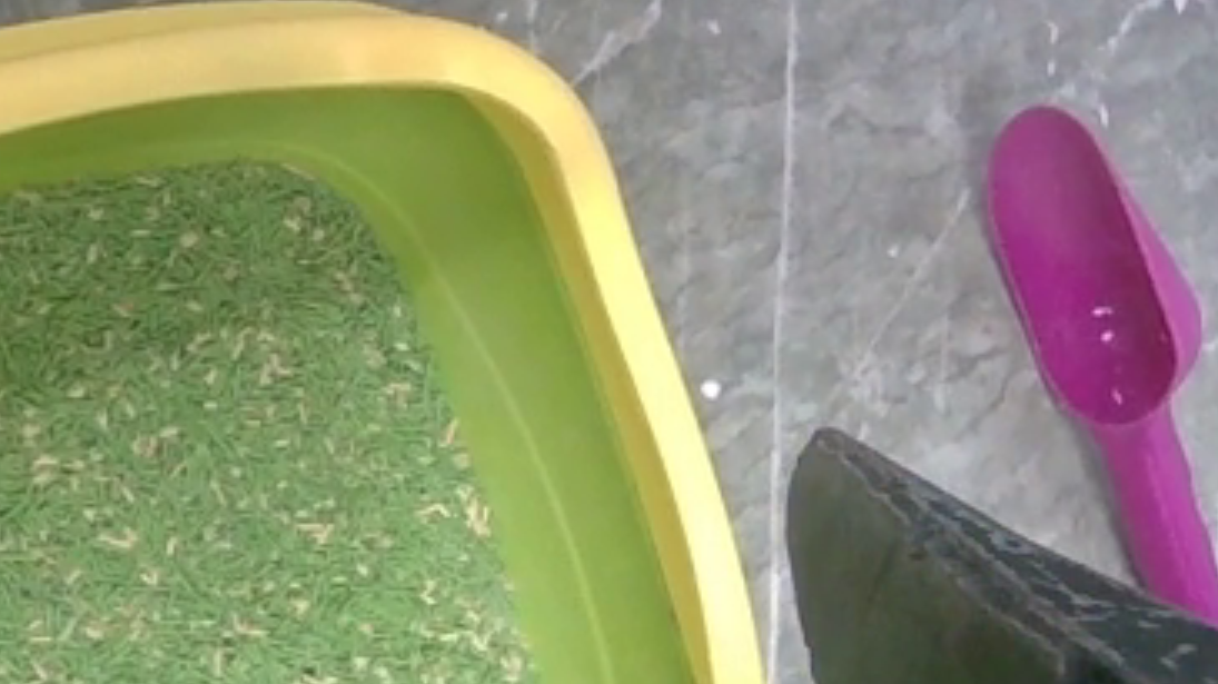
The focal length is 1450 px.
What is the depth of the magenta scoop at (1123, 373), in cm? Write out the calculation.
Real size ≈ 5.5 cm
Endpoints: (1062, 402), (1198, 338)
Apparent size = √((1198 - 1062)² + (402 - 338)²) = 150 px
Distance from the camera = focal length · real size / apparent size = 1450 · 5.5 / 150 = 53.2 cm
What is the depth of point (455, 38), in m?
0.30
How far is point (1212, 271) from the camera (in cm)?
60.1
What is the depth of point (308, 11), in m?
0.31
